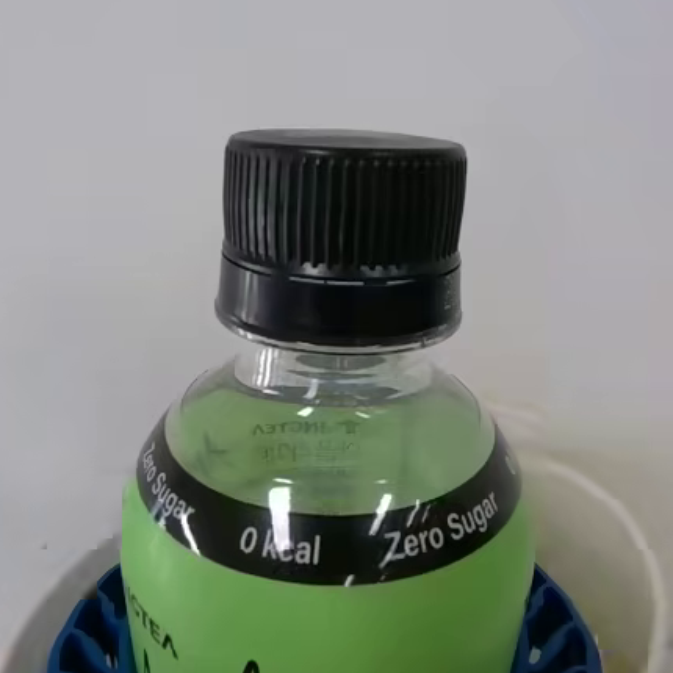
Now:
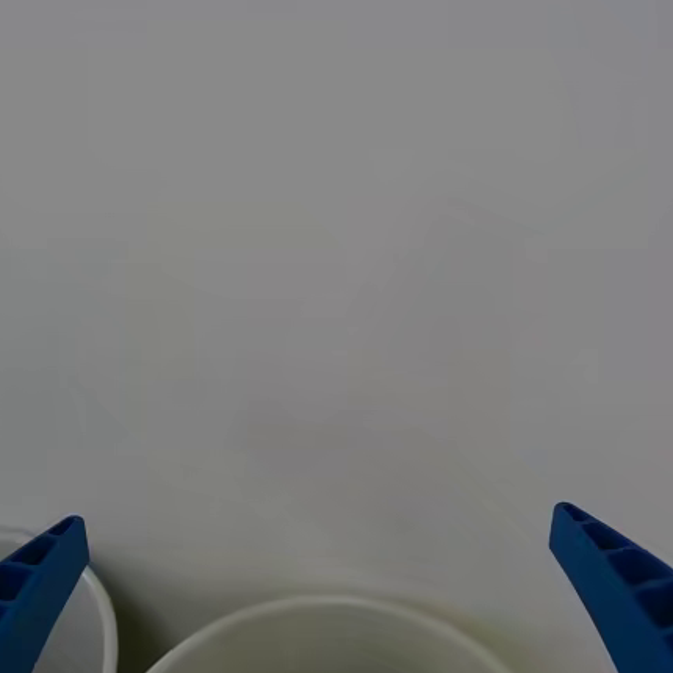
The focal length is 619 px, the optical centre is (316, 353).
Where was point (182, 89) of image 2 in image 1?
[183, 145]
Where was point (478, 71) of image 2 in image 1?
[372, 52]
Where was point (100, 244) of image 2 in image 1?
[167, 271]
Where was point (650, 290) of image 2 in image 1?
[557, 156]
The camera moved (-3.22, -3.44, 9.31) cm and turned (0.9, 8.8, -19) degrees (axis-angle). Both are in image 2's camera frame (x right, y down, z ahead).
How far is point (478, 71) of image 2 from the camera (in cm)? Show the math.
Same point in image 1: (372, 52)
Lens distortion: small
Corrected for the turn = (372, 52) rotated by (-0.9, -8.8, 19) degrees = (370, 86)
Disparity in x = 370 - 478 = -108 px
Pixels from centre = 370 - 316 = 54 px
Depth = (focal length · move right - pixels from centre · move ahead) / disparity = (619 · (-3.22) - 54 · 9.31) / (-108) = (-1993.18 - 502.74) / (-108) = -2495.92 / (-108) = 23.1 cm
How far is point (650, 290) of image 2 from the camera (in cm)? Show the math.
Same point in image 1: (557, 156)
Lens distortion: small
Corrected for the turn = (557, 156) rotated by (-0.9, -8.8, 19) degrees = (499, 245)
Disparity in x = 499 - 650 = -151 px
Pixels from centre = 499 - 316 = 183 px
Depth = (focal length · move right - pixels from centre · move ahead) / disparity = (619 · (-3.22) - 183 · 9.31) / (-151) = (-1993.18 - 1703.73) / (-151) = -3696.91 / (-151) = 24.5 cm
